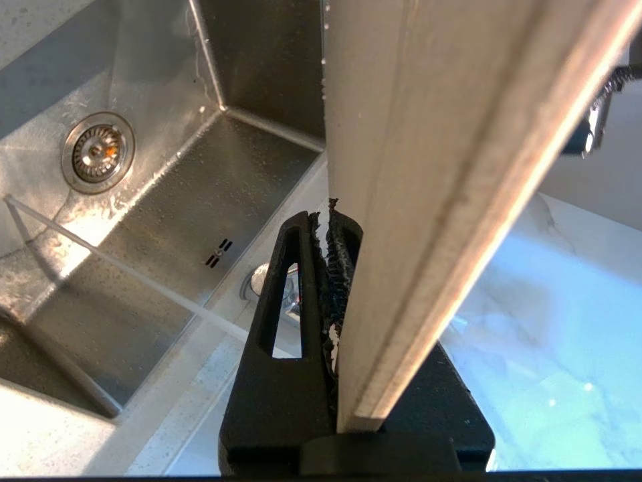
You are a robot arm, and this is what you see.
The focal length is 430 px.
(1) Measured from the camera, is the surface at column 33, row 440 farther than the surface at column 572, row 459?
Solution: No
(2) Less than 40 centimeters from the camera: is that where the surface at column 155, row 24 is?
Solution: No
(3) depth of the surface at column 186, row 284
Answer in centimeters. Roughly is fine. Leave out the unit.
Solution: 60
